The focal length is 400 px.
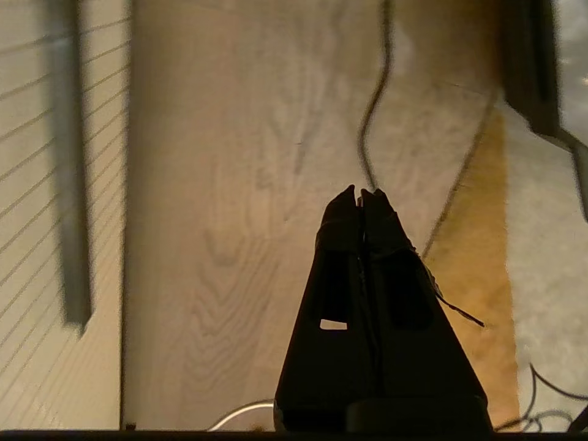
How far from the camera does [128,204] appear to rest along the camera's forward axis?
597mm

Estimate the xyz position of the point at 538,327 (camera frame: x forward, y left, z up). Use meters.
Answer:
(0.764, -0.491, -0.215)

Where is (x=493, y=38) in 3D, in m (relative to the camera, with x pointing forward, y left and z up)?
(0.493, -0.254, 0.233)

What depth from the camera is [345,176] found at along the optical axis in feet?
1.924

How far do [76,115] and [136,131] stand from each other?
27.4cm

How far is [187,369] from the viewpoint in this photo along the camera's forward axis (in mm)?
782

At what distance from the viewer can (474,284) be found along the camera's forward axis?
703mm

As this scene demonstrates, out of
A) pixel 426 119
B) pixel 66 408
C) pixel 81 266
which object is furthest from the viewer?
pixel 426 119

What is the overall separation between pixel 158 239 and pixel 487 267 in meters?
0.555

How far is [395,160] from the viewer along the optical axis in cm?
57.6

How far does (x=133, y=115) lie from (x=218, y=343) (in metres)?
0.433

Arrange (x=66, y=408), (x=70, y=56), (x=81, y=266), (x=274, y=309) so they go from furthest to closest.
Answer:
(x=274, y=309) → (x=66, y=408) → (x=81, y=266) → (x=70, y=56)

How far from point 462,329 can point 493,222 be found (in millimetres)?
243

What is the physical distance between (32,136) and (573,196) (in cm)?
70.7

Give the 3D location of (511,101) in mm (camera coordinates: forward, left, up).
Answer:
(495, -279, 152)

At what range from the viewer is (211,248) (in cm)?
64.3

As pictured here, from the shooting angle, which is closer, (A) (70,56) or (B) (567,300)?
(A) (70,56)

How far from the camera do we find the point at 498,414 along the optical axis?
89.8 cm

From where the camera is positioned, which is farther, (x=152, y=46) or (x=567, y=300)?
(x=567, y=300)

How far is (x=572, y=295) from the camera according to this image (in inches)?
28.44

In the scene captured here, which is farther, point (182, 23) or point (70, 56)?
point (182, 23)

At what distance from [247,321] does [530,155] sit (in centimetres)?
54.1

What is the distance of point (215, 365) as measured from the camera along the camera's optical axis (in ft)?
2.566
